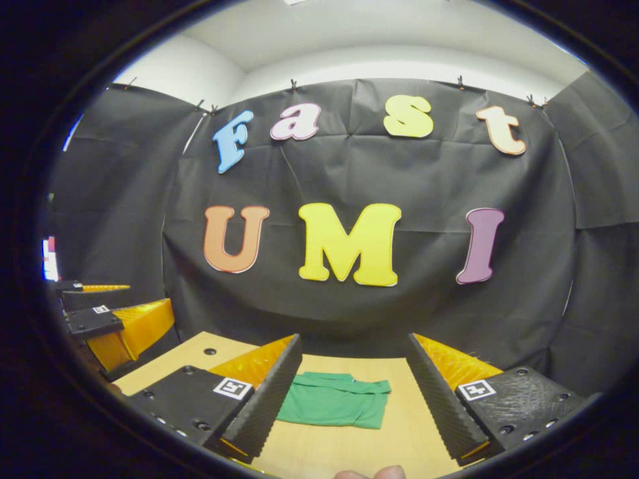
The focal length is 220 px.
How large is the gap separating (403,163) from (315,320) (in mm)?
748

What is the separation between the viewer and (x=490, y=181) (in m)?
0.582

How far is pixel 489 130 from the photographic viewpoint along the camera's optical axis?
1.920 feet

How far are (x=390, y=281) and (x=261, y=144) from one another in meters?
0.856

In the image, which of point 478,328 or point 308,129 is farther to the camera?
point 308,129

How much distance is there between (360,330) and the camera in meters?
0.721

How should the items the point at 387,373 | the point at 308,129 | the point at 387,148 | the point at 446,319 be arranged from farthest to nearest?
the point at 308,129 > the point at 387,148 > the point at 446,319 > the point at 387,373

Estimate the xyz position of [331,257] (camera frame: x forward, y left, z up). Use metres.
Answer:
(0.739, -0.040, -0.072)

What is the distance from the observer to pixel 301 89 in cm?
86.4

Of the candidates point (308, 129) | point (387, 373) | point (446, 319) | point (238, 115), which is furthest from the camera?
point (238, 115)

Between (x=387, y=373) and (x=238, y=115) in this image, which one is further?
(x=238, y=115)

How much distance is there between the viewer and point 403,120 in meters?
0.717

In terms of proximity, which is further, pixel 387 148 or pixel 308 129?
pixel 308 129

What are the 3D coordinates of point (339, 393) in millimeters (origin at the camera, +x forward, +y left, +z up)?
(469, -34, -512)

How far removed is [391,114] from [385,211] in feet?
1.704

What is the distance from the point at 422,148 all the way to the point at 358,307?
0.727m

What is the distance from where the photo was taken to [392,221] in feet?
2.248

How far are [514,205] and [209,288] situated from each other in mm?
1310

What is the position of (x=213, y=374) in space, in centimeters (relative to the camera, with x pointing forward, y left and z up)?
(7.2, 5.5, -7.1)

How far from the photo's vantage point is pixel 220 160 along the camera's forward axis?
3.008 feet

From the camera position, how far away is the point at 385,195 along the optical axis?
0.702 meters

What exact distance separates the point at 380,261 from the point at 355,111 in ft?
2.394

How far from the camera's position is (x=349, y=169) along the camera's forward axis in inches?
29.44
